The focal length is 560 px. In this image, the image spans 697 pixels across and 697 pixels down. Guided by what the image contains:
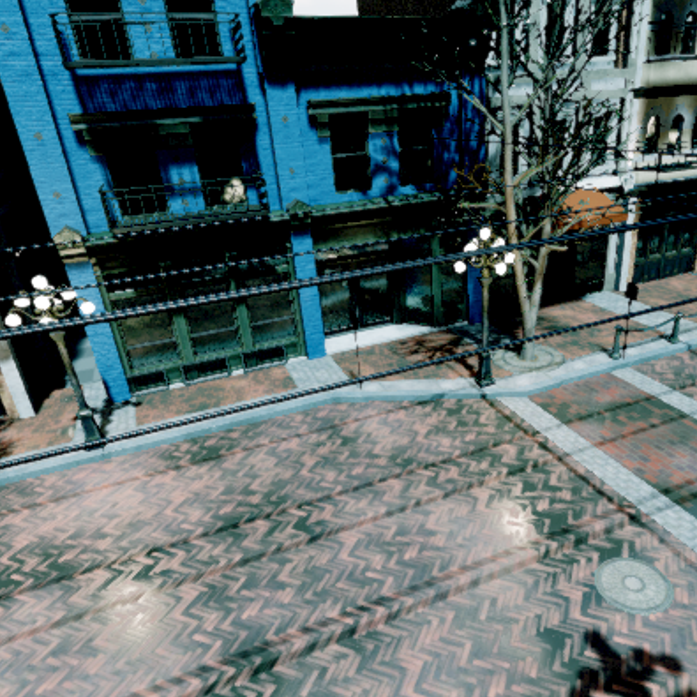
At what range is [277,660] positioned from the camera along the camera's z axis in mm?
7224

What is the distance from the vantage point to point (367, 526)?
9.35 meters

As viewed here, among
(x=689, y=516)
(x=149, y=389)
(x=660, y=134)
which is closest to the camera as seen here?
(x=689, y=516)

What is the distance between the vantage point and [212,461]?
38.6 feet

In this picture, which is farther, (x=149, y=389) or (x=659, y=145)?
(x=659, y=145)

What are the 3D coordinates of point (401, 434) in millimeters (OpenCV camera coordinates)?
(1178, 1873, 11882)

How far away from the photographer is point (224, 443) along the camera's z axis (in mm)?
12352

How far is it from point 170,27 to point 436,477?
425 inches

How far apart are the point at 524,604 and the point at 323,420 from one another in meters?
6.38

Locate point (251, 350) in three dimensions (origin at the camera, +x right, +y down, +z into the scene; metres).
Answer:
(-2.45, 0.10, 15.14)

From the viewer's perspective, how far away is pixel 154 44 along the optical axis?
493 inches

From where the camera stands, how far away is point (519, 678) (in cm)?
650

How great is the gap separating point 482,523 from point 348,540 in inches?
87.7

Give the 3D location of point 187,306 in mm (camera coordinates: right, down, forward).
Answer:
(-677, -174, 2535)

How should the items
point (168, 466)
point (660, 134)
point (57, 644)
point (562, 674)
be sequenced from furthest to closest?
1. point (660, 134)
2. point (168, 466)
3. point (57, 644)
4. point (562, 674)

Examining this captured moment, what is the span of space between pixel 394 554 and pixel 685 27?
58.9 ft

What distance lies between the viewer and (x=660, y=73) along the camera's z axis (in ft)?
54.7

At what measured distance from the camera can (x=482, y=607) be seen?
7522 millimetres

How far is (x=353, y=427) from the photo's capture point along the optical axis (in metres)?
12.4

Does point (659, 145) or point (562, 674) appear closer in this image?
point (562, 674)

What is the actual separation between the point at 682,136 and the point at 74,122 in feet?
57.2

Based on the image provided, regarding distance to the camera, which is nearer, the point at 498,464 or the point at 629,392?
the point at 498,464

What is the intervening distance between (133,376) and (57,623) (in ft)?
23.3
